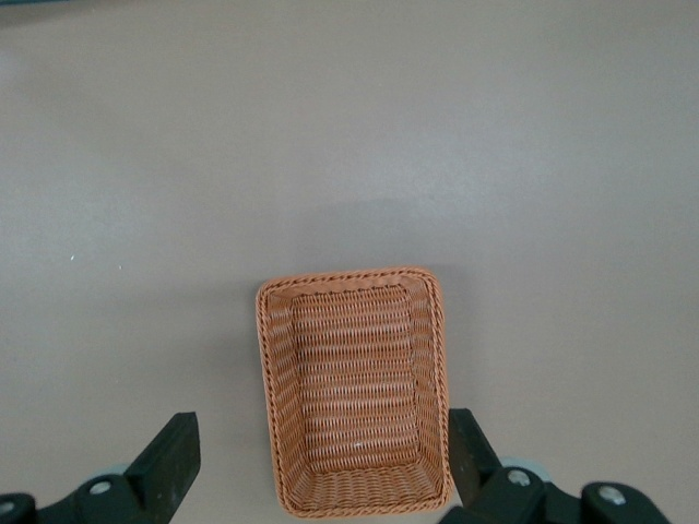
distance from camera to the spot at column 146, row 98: 60 cm
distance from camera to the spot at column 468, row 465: 12 cm
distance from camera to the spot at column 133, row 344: 64 cm
